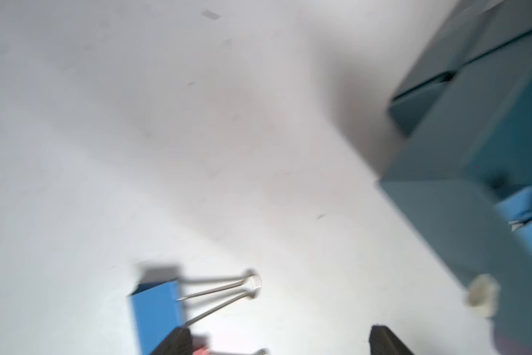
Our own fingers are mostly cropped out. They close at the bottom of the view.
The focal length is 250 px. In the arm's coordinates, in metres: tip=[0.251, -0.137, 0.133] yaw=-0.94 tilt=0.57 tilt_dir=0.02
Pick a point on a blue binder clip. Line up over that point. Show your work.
Blue binder clip: at (158, 307)
Going straight down, the gripper lands at: (231, 256)
Gap right in the picture: about -0.055 m
Gap up in the picture: about -0.025 m
Picture right, in the arm's axes = (cos(yaw), sin(yaw)) = (cos(-0.94), sin(-0.94)) = (0.590, -0.808)
Picture up, in the arm's axes = (-sin(yaw), cos(yaw)) = (0.808, 0.590)
Move = gap right * picture right + gap up * picture up = -0.055 * (0.590, -0.808) + (-0.025) * (0.808, 0.590) = (-0.053, 0.030) m
New position = tip + move = (0.251, -0.137) + (-0.053, 0.030) = (0.198, -0.107) m
Distance to move = sqrt((-0.053)^2 + 0.030^2) = 0.061 m
Lined up already (within 0.02 m)? 0.061 >= 0.02, so no
